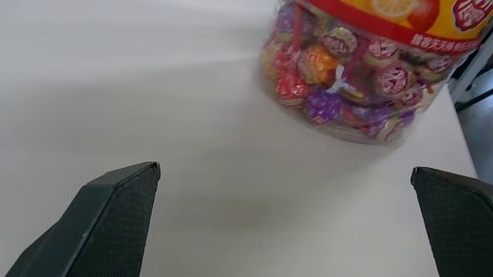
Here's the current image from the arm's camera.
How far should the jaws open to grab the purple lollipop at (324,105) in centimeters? Around 2.3 centimeters.
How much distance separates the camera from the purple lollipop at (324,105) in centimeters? Around 24.3 centimeters.
